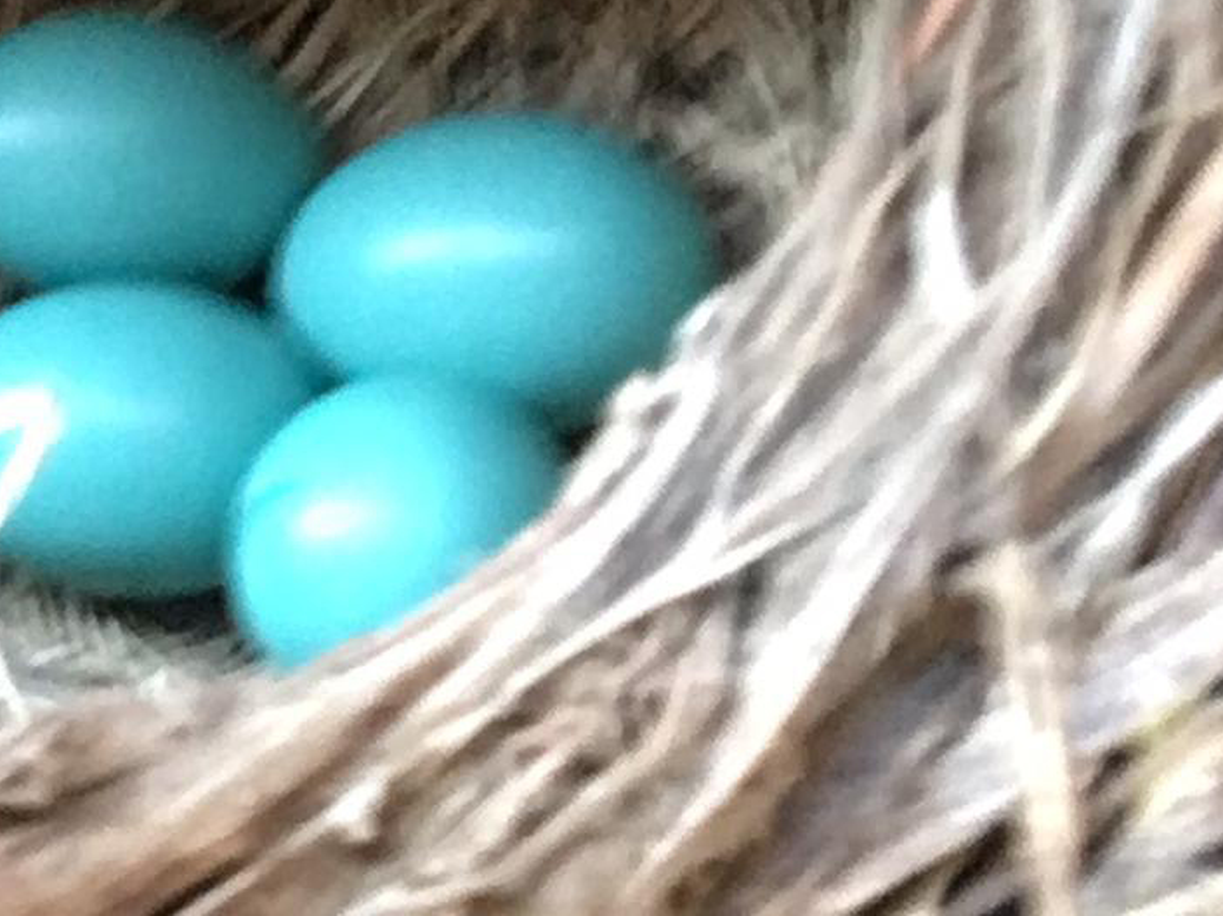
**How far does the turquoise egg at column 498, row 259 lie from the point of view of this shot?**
The turquoise egg at column 498, row 259 sits about 27.0 cm away.

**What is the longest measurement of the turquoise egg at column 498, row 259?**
close to 2.8 cm

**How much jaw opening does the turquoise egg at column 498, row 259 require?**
It measures about 1.8 cm.

